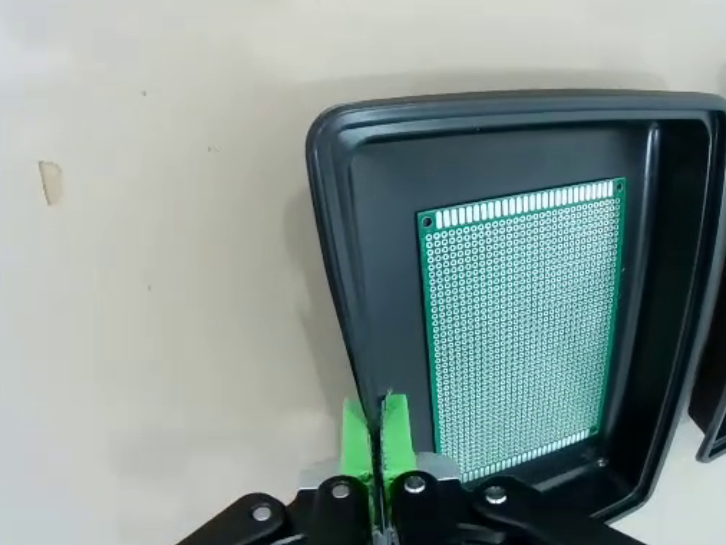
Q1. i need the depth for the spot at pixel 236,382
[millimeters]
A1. About 158 millimeters

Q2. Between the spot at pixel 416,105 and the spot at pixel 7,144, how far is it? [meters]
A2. About 0.108 meters

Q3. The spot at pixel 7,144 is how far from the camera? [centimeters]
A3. About 11.4 centimeters

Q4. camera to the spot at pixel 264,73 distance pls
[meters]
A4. About 0.126 meters

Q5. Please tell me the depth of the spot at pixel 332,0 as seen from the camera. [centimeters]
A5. About 12.3 centimeters

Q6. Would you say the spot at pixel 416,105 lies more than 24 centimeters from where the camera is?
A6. No

